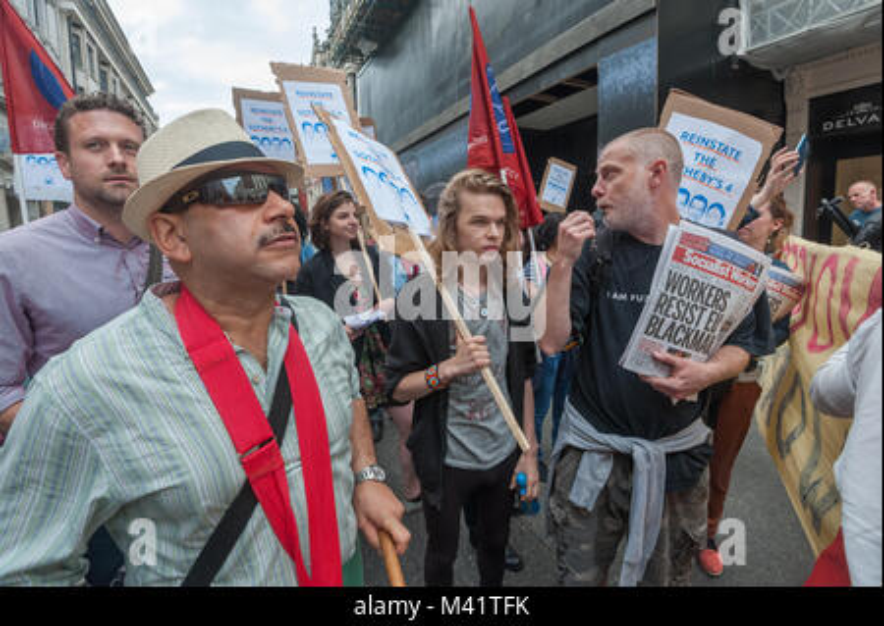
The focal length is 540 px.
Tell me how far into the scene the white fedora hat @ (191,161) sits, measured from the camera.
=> about 36.4 inches
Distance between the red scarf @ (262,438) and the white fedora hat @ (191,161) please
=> about 19.0 inches
